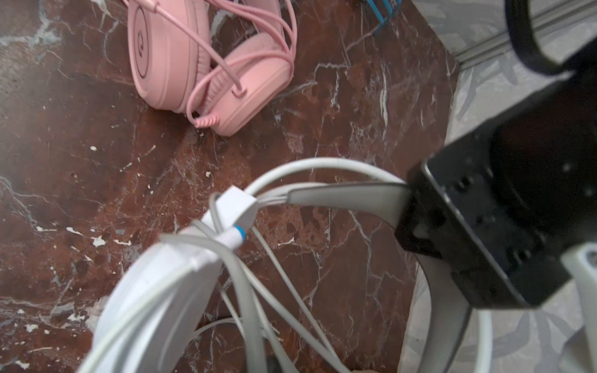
Input: In terms of depth, which comes first from the camera: point (409, 192) or point (358, 324)?
Output: Point (409, 192).
Input: In terms of depth, which comes first from the camera: point (578, 27) or point (52, 119)?
Output: Point (52, 119).
Input: In terms of depth, which comes first from the camera: point (12, 365) or point (367, 281)?
Output: Point (12, 365).
Input: camera to point (103, 56) distance pls
Use millimetres.
Output: Roughly 255 mm.
Input: I'd like to know the distance between point (103, 56) and point (409, 192). Use millimetres.
Output: Roughly 297 mm.
